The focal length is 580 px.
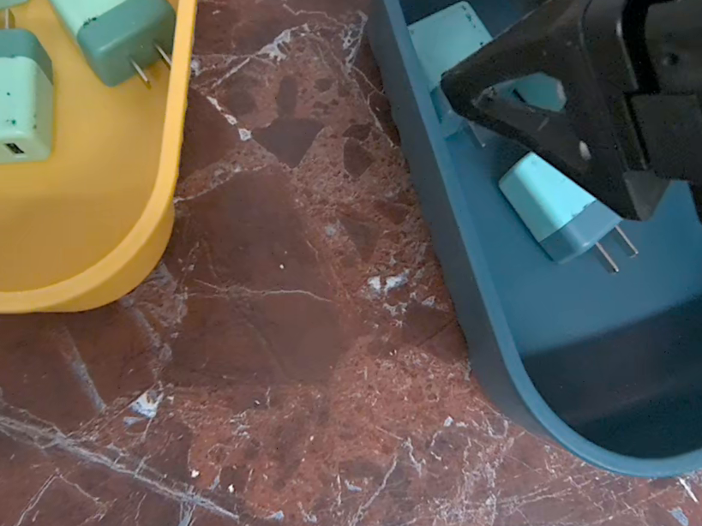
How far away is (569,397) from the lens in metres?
0.254

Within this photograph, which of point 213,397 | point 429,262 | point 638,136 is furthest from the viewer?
point 429,262

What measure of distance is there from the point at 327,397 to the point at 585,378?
0.114 meters

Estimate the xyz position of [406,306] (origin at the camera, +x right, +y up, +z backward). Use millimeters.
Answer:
(24, -18, -259)

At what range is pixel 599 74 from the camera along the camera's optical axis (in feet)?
0.477

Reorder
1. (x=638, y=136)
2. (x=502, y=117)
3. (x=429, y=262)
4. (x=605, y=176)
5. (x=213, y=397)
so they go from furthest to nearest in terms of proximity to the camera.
1. (x=429, y=262)
2. (x=213, y=397)
3. (x=502, y=117)
4. (x=605, y=176)
5. (x=638, y=136)

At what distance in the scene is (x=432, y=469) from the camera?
0.799 ft

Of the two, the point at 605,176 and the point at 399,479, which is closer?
the point at 605,176

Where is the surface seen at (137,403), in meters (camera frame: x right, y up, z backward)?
(-0.088, -0.054, -0.233)

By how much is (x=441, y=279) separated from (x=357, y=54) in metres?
0.113

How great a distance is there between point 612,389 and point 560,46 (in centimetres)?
16.2

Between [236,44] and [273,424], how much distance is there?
0.553ft

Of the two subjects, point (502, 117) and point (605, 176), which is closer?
point (605, 176)

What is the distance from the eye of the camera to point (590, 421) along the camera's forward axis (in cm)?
25.0

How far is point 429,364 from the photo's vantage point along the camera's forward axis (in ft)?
0.834

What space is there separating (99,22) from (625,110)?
20.5 cm

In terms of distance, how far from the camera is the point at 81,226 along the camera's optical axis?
0.242m

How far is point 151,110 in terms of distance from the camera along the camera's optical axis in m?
0.258

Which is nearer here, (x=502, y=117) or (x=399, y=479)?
(x=502, y=117)

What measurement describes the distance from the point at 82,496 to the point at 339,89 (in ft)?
0.659

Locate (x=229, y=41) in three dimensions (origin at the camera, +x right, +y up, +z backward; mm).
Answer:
(-60, 101, -278)

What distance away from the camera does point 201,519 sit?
0.226 m

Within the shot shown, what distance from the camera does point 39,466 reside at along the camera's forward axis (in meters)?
0.222
